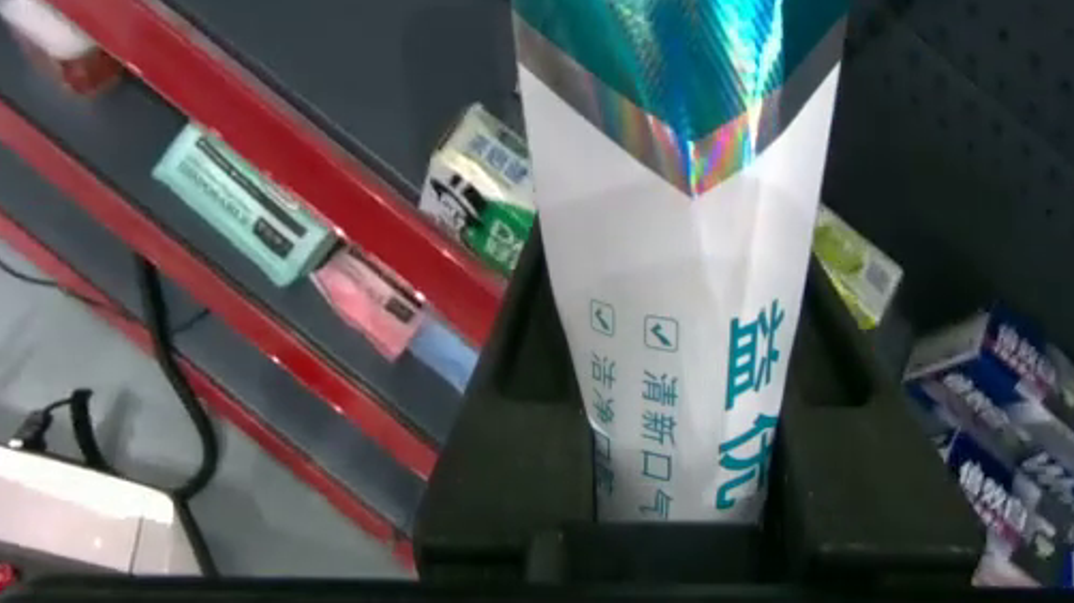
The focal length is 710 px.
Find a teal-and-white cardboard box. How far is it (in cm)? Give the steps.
Position in the image: (251, 210)
Edges: (173, 144), (314, 266)
Apparent size = sqrt((314 - 173)**2 + (266 - 144)**2) = 186 px
Real size ~ 17.7 cm
Distance = focal length * real size / apparent size = 710 * 17.7 / 186 = 67.6 cm
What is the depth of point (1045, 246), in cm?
49.8
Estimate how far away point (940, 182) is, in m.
0.486
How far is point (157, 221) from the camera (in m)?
0.672
